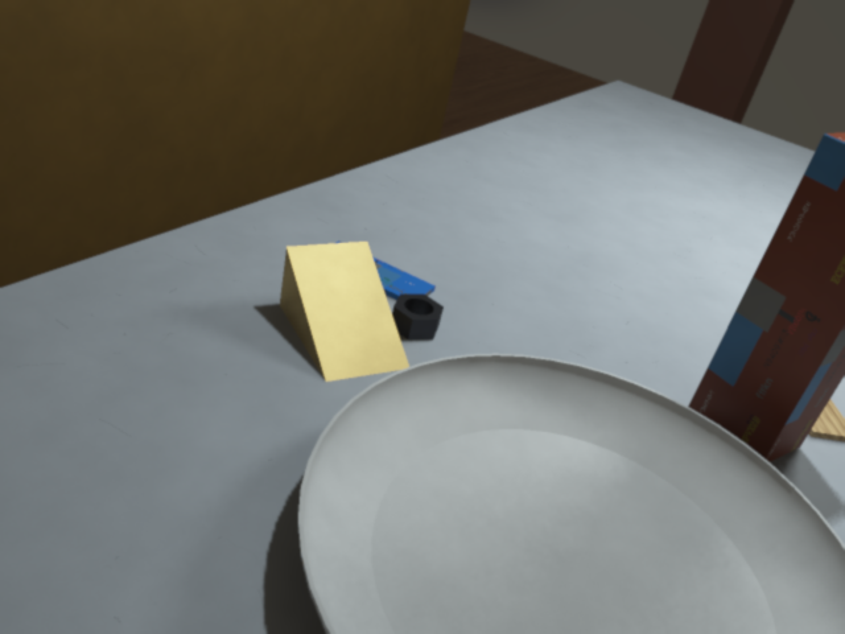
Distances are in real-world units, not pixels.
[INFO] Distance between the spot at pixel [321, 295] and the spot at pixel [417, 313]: 0.080 metres
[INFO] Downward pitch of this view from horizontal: 32°
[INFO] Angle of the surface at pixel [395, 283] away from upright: 90°
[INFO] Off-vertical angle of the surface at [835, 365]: 0°
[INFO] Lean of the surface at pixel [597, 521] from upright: 90°
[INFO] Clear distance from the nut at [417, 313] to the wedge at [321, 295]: 0.007 metres
